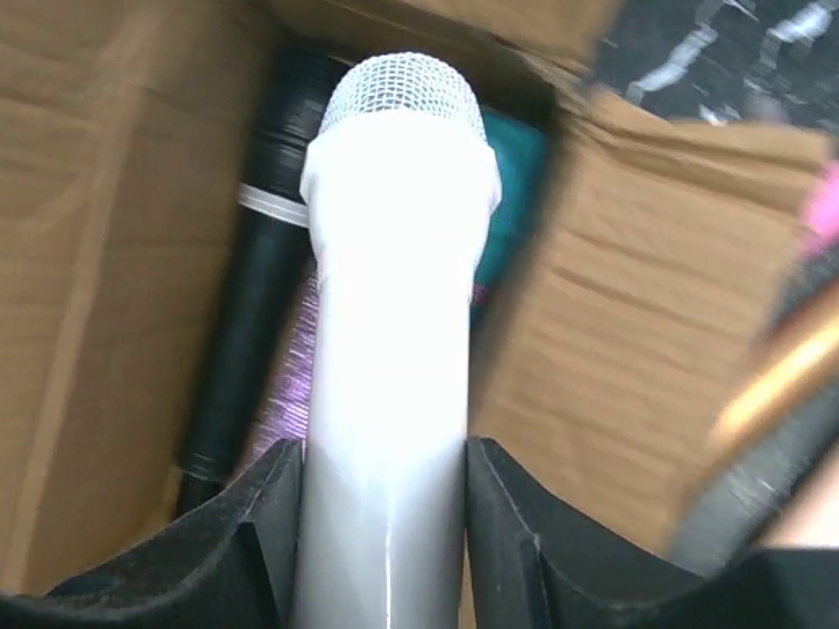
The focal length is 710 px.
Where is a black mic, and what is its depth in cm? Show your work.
Location: (270, 252)
Edge pixels: (225, 278), (295, 293)
Size in the image = sqrt((295 - 225)^2 + (293 - 278)^2) = 72 px
True size ≈ 3.3 cm
Distance = focal length * true size / size in the image = 710 * 3.3 / 72 = 32.5 cm
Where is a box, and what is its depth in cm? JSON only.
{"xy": [4, 475], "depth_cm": 22.8}
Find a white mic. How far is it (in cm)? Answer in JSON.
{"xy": [400, 174], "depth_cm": 14.9}
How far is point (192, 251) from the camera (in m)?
0.287
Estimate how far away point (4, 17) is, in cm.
17.6
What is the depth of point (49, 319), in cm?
22.4
